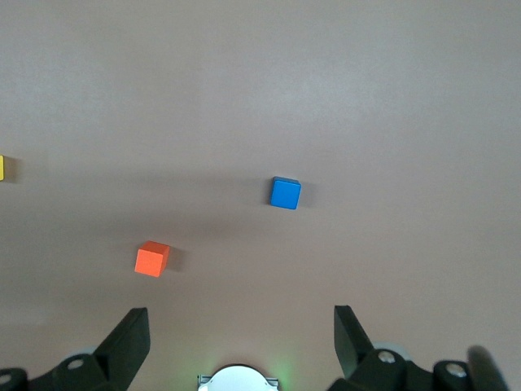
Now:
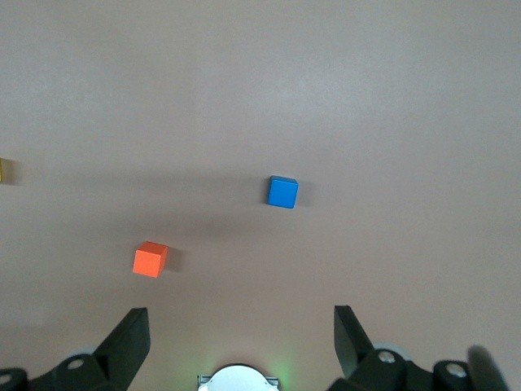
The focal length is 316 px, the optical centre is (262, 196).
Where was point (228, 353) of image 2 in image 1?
[228, 354]
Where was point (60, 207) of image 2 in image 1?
[62, 205]
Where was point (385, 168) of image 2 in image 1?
[387, 170]
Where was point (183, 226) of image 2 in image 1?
[185, 225]
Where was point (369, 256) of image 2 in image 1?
[370, 257]
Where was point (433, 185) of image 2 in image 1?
[435, 187]
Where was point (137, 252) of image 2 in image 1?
[140, 251]
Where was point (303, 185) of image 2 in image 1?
[305, 186]
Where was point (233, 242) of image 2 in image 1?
[235, 242]
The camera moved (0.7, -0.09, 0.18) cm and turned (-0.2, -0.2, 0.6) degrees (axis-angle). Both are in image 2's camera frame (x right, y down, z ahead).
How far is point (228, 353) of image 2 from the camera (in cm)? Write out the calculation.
Match in image 1: (228, 354)
Lens distortion: small
Without the rotation = (228, 354) rotated by (0.2, 0.2, -0.6) degrees = (231, 353)
Disparity in x = 231 - 228 = 3 px, too small to triangulate
Depth by eye: about 71.9 cm
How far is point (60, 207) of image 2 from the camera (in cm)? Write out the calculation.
Match in image 1: (62, 205)
Lens distortion: small
Without the rotation = (62, 205) rotated by (0.2, 0.2, -0.6) degrees = (64, 206)
Disparity in x = 64 - 60 = 4 px, too small to triangulate
Depth by eye: about 64.6 cm
